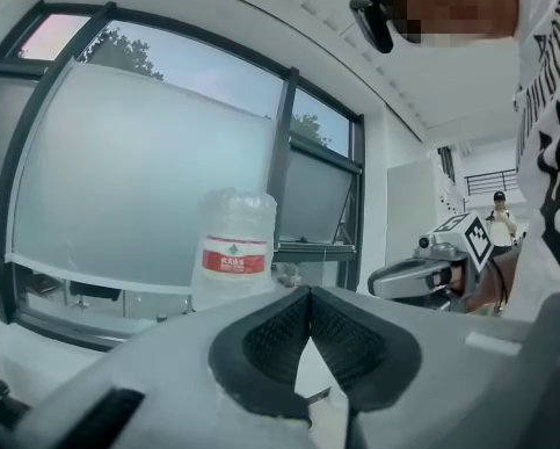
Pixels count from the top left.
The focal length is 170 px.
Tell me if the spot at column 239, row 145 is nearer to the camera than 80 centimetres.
No
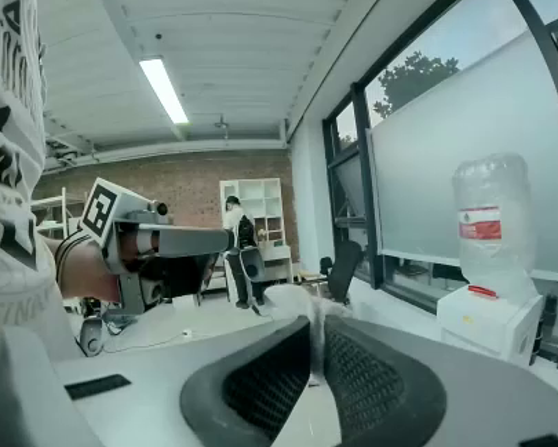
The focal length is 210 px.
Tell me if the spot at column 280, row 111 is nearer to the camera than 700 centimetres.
Yes
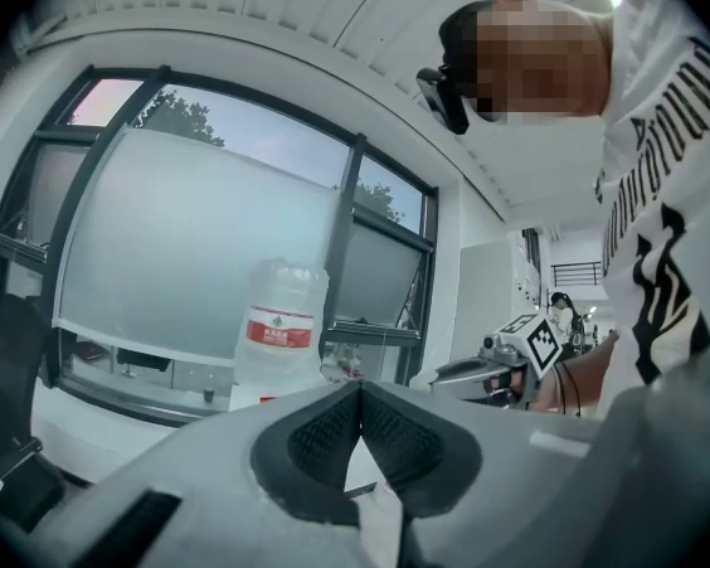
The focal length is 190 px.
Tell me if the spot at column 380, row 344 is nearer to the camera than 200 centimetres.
Yes
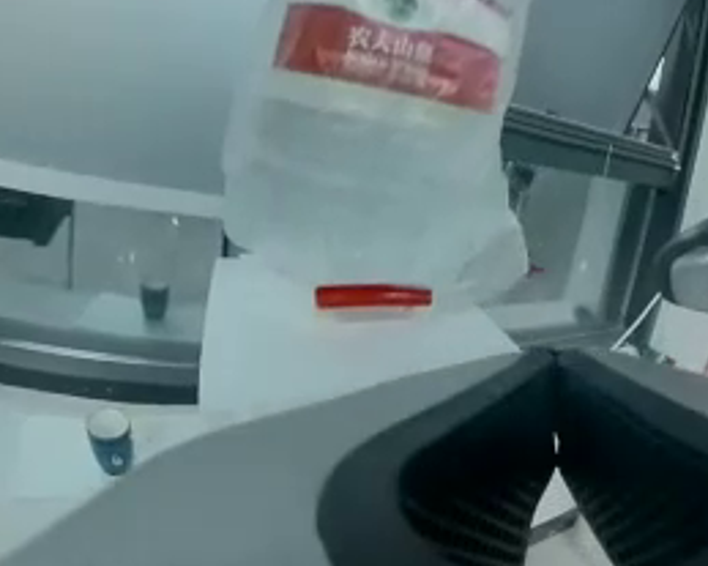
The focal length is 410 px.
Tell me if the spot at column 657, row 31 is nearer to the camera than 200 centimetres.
Yes
